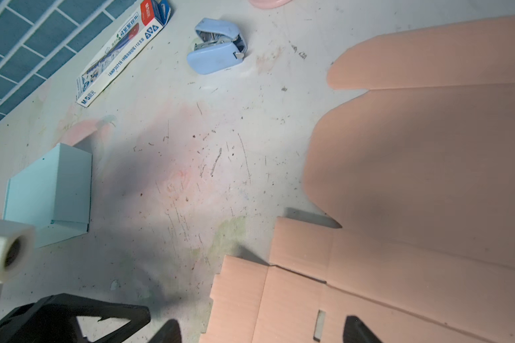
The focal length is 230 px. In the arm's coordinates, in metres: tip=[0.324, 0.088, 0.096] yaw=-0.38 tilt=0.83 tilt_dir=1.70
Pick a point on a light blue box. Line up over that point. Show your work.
Light blue box: at (48, 195)
Spot straight below the gripper: (310, 298)
Gap right in the image ≈ -0.330 m
Gap up in the image ≈ 0.105 m
Image right, in the arm's axes = (cos(yaw), sin(yaw)) = (cos(-0.38), sin(-0.38)) = (0.929, -0.371)
Image up, in the arm's axes = (-sin(yaw), cos(yaw)) = (0.371, 0.929)
Move = gap right × image right + gap up × image up = -0.330 × (0.929, -0.371) + 0.105 × (0.371, 0.929) = (-0.268, 0.220) m
Target = tip + move = (0.324, 0.088) + (-0.268, 0.220) = (0.056, 0.308) m
Distance to move = √((-0.268)² + 0.220²) = 0.347 m
Lined up to begin with (within 0.02 m)? 0.347 ≥ 0.02, so no
